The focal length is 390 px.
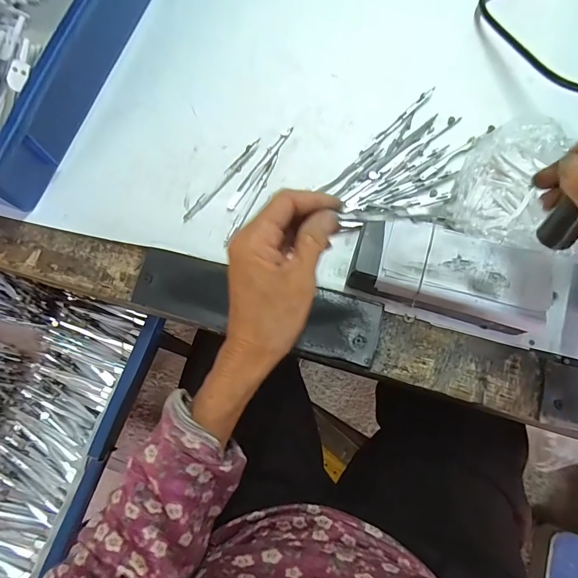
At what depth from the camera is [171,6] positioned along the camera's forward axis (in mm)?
436

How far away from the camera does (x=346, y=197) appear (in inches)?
14.78

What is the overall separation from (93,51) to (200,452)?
38.6 cm

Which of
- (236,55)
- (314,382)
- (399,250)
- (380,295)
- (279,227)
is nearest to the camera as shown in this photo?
(279,227)

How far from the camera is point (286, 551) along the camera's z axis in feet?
0.965

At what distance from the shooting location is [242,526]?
0.345 m

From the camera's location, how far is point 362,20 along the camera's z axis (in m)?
0.457

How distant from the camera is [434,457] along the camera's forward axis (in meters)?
0.425

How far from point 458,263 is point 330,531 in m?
0.242

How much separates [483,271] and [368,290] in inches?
3.67

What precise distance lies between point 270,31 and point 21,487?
57.6 centimetres

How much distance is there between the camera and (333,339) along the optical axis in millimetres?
331

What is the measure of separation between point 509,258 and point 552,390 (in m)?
0.117

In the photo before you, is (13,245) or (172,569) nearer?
(172,569)

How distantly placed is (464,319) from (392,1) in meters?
0.381

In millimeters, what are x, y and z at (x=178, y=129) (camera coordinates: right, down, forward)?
(-112, -161, 399)

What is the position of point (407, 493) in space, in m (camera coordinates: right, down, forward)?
(0.125, 0.216, 0.415)

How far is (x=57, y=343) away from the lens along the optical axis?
0.459 m

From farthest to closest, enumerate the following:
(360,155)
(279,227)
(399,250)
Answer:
(360,155), (399,250), (279,227)

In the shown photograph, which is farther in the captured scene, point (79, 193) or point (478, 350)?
point (79, 193)

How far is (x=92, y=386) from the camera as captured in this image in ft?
1.521

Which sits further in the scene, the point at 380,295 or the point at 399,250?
the point at 380,295

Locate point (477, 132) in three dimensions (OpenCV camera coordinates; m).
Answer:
(0.189, -0.157, 0.395)
